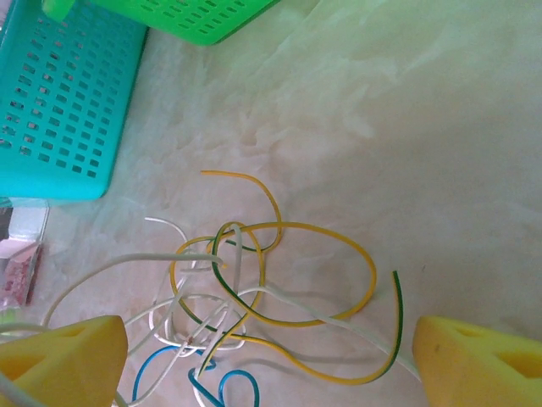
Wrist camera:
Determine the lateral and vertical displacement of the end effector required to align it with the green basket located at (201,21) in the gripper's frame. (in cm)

left: 4.3, up: 8.7

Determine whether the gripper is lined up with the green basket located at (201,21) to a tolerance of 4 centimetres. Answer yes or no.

no

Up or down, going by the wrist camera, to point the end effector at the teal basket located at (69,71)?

up

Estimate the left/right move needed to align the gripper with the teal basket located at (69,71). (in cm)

left: 17.2

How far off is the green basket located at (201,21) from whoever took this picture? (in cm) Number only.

20.8

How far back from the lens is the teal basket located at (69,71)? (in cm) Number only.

28.2

